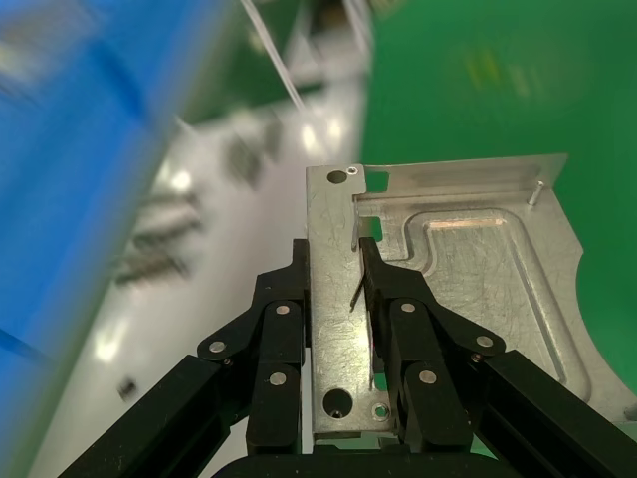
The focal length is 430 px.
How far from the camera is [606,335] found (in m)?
0.351

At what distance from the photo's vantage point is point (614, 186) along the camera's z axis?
1.407ft

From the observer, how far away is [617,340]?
0.346 metres

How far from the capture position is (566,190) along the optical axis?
1.463 ft

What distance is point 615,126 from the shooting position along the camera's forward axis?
0.470 meters

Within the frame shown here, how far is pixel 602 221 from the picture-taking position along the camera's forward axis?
0.411m

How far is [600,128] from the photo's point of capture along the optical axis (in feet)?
1.563

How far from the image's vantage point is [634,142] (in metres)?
0.450

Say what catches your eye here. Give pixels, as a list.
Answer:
- tray (1, 199)

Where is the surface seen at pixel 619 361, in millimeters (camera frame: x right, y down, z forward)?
(231, 95, 336)

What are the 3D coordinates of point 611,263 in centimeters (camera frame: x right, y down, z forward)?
(25.7, 2.2, 38.5)
